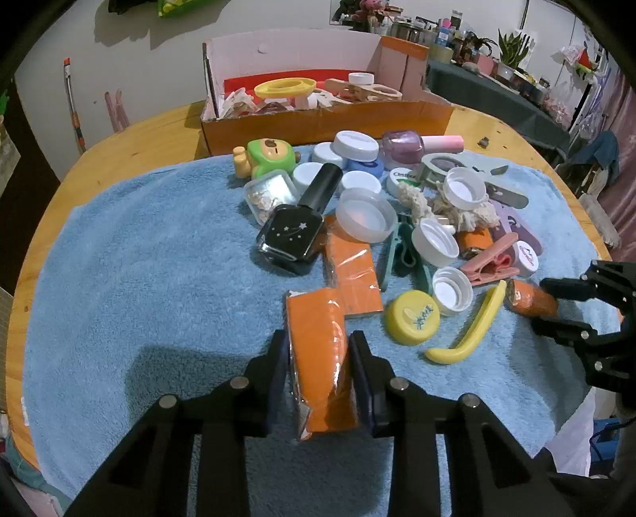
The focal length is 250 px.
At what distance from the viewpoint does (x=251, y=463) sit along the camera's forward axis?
0.09 metres

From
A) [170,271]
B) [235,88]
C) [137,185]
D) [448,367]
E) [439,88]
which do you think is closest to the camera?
[448,367]

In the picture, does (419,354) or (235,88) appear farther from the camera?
(235,88)

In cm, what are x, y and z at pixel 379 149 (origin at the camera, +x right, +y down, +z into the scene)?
(5.4, -11.1, 18.9)

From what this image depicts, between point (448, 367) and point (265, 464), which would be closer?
point (265, 464)

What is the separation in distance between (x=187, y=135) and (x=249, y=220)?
19.6cm

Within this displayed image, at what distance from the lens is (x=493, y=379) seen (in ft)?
0.37

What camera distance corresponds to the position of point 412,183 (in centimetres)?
17.2

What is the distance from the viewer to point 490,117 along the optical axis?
0.38m

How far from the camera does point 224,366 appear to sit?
0.378ft

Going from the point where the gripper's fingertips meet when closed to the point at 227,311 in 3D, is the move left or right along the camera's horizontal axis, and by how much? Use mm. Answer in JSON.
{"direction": "left", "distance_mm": 51}

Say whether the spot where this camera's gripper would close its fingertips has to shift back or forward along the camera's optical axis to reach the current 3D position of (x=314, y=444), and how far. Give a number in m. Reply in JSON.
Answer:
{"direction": "back", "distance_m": 0.032}

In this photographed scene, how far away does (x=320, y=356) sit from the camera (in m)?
0.11

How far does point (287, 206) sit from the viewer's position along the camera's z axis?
14.1cm

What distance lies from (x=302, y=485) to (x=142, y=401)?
0.10 m

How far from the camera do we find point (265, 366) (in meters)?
0.09

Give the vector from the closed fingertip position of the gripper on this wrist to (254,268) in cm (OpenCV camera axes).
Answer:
(-3.8, -4.0, 1.3)

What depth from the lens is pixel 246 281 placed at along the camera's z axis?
0.457 ft

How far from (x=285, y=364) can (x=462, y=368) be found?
0.334 feet

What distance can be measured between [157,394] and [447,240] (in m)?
0.20

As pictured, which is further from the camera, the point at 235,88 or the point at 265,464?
the point at 235,88

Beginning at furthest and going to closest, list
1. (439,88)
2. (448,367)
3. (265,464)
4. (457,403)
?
(439,88) → (448,367) → (265,464) → (457,403)

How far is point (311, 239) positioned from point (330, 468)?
121 millimetres

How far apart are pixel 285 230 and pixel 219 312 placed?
0.197 ft

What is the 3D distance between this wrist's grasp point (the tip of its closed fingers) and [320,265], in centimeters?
4.4

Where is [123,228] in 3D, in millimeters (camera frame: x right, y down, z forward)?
(-166, -41, 156)

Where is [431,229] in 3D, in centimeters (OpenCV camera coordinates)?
(7.1, -2.9, 13.9)
